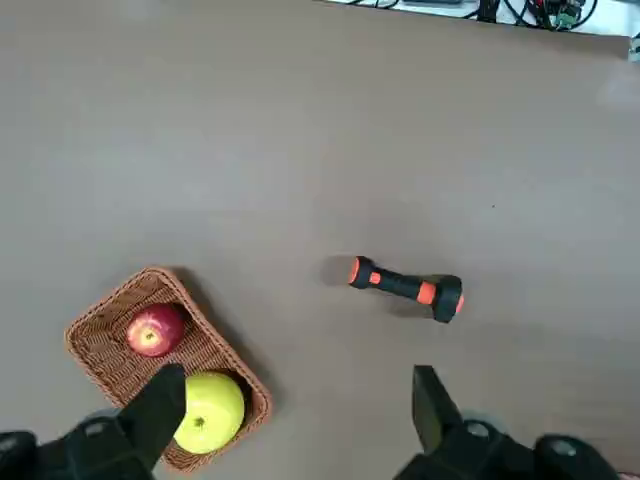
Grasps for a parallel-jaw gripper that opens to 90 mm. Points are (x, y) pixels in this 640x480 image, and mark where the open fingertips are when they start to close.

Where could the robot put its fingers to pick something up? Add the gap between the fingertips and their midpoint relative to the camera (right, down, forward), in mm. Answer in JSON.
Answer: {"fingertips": [[395, 300], [403, 267]], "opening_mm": 52, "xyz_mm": [121, 60, 603]}

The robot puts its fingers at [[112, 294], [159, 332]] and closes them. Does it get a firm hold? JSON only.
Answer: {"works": false, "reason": "finger_hits_object"}

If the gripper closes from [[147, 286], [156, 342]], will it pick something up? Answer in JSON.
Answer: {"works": false, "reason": "finger_hits_object"}

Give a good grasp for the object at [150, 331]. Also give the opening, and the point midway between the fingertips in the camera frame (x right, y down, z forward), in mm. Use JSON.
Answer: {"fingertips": [[137, 308], [176, 351]], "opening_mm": 86, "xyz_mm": [-246, 127, 577]}

